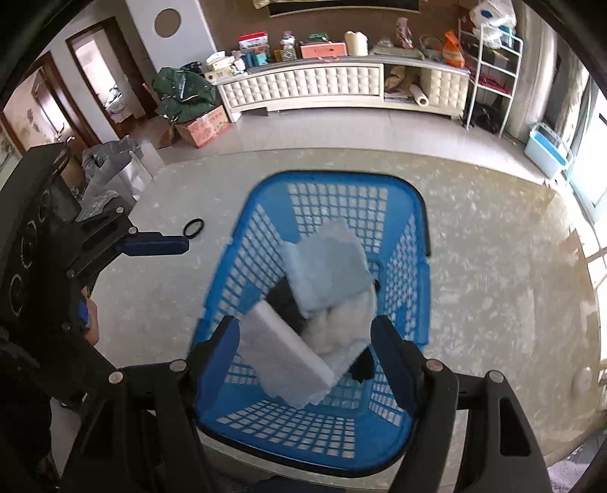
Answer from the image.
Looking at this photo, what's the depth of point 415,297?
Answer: 18.0 centimetres
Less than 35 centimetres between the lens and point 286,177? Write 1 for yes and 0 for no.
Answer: 1
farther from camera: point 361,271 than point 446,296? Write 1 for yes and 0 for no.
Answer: 0
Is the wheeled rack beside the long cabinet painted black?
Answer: No, the rack is white.
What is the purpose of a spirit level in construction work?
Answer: A spirit level indicates whether a surface is horizontal or vertical.
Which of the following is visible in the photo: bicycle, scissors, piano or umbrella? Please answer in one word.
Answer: Scissors
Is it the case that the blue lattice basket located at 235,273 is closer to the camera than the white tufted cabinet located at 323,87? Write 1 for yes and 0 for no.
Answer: 1
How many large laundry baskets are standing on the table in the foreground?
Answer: One basket
